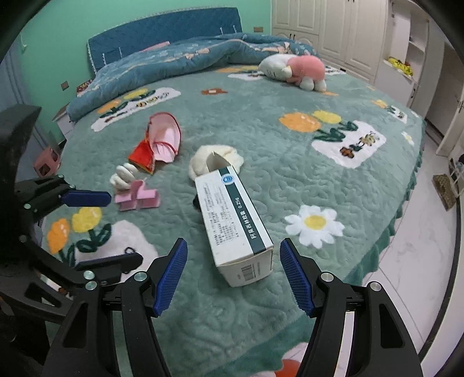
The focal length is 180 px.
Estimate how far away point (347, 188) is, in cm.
22.8
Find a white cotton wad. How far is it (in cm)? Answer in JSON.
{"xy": [197, 166], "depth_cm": 25.0}
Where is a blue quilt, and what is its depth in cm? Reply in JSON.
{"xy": [192, 55], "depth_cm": 65.5}
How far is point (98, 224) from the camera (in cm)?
22.2
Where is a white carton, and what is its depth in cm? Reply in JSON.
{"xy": [242, 246], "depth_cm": 12.3}
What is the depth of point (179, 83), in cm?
59.2
